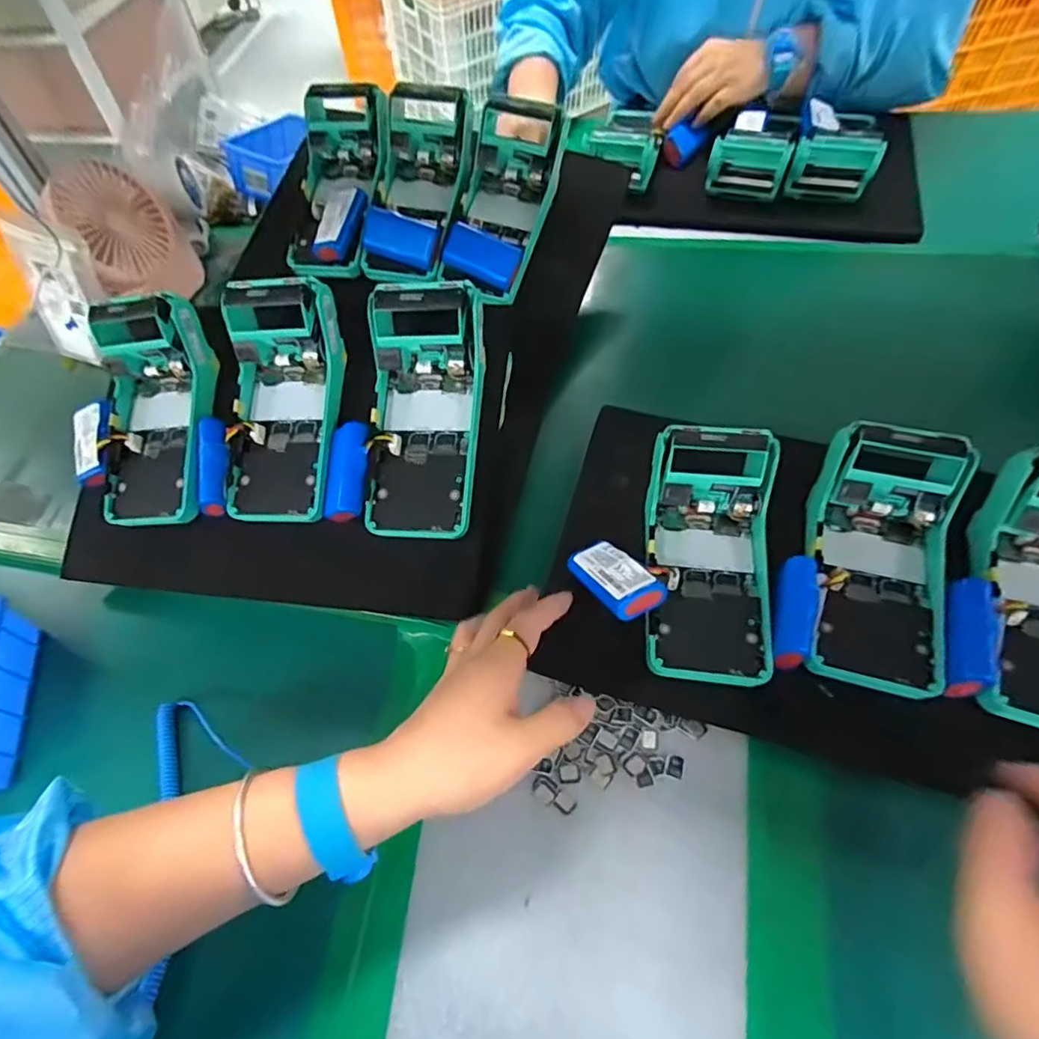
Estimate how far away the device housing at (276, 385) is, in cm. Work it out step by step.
Edge pixels: (282, 278), (288, 523)
Actual span: about 18.5 cm
Span in pixels = sqrt((288 - 282)^2 + (523 - 278)^2) = 245 px
Focal length: about 560 px
Distance from the camera = focal length * actual span / span in pixels = 560 * 18.5 / 245 = 42.3 cm
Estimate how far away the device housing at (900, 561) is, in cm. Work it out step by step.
Edge pixels: (898, 426), (860, 687)
Actual span: about 17.3 cm
Span in pixels = sqrt((898 - 860)^2 + (687 - 426)^2) = 264 px
Distance from the camera = focal length * actual span / span in pixels = 560 * 17.3 / 264 = 36.7 cm
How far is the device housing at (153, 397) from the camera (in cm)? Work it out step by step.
Edge pixels: (150, 296), (166, 525)
Actual span: about 17.8 cm
Span in pixels = sqrt((166 - 150)^2 + (525 - 296)^2) = 230 px
Distance from the camera = focal length * actual span / span in pixels = 560 * 17.8 / 230 = 43.3 cm
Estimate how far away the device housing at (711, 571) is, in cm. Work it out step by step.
Edge pixels: (714, 427), (706, 683)
Actual span: about 17.4 cm
Span in pixels = sqrt((714 - 706)^2 + (683 - 427)^2) = 256 px
Distance from the camera = focal length * actual span / span in pixels = 560 * 17.4 / 256 = 38.1 cm
